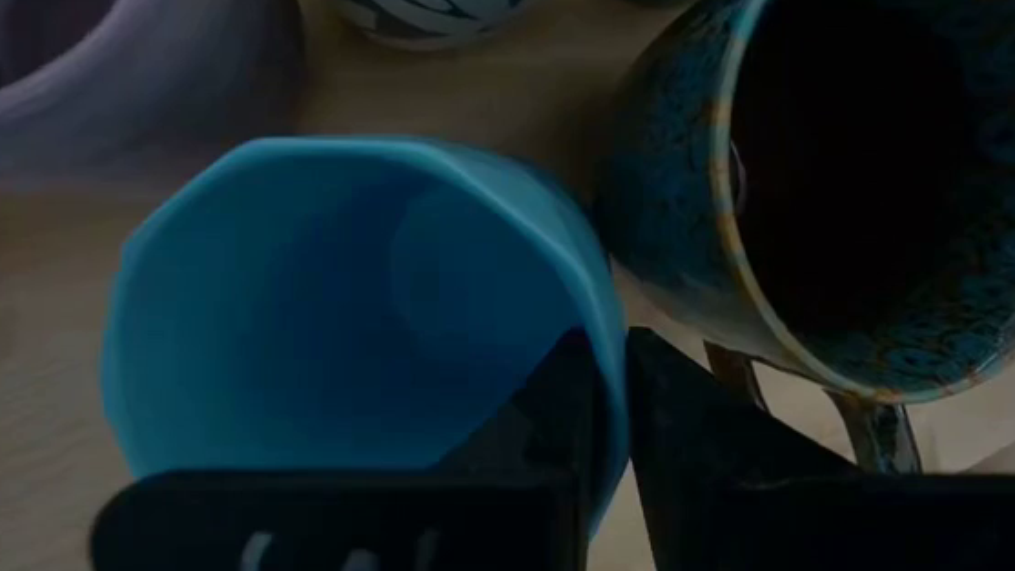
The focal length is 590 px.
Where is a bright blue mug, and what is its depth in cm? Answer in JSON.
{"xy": [363, 276], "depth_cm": 16.1}
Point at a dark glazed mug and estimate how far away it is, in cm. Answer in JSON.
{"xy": [853, 176], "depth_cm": 19.2}
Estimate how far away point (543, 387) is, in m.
0.08
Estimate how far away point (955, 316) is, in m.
0.14
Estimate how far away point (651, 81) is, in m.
0.14
